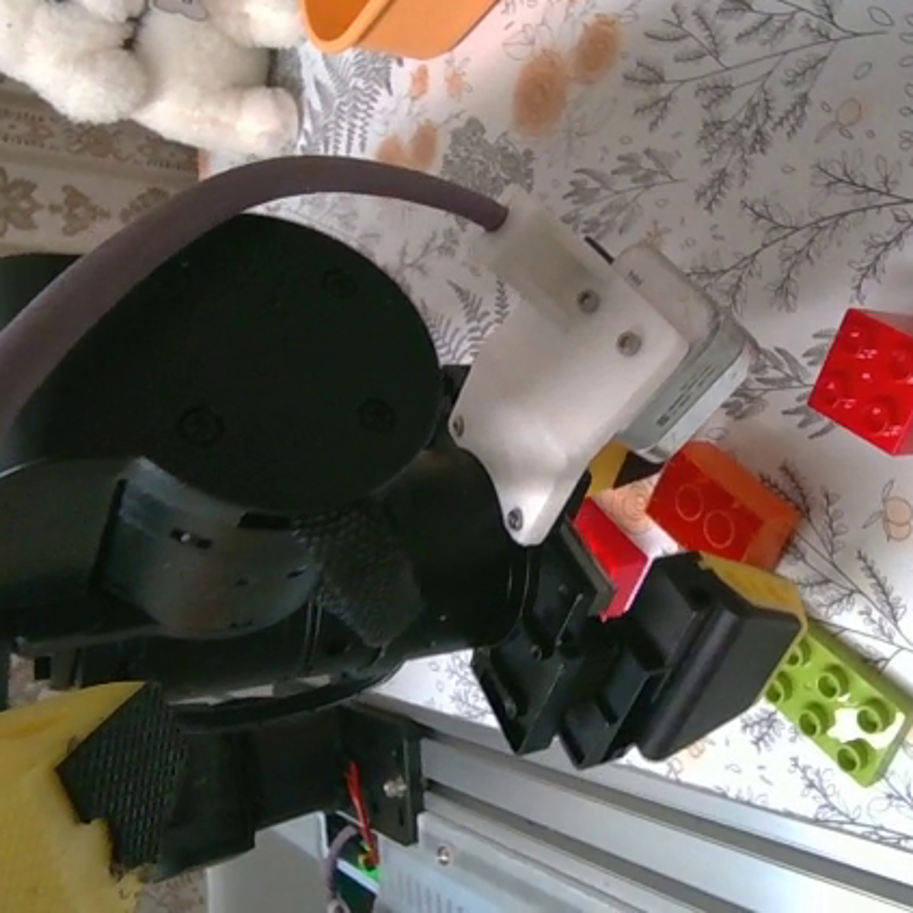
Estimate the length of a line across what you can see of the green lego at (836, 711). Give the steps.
Real size ≈ 3.1 cm
Endpoints: (814, 740), (872, 667)
Size in the image = √((872 − 814)² + (740 − 667)²) = 93 px
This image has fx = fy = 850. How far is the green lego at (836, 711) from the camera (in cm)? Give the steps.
Depth = focal length × real size ÷ size in the image = 850 × 3.1 ÷ 93 = 28.3 cm
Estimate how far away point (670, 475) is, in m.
0.311
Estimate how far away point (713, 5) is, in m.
0.324
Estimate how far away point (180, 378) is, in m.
0.121
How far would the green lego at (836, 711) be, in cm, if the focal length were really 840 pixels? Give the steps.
Depth = focal length × real size ÷ size in the image = 840 × 3.1 ÷ 93 = 28.0 cm
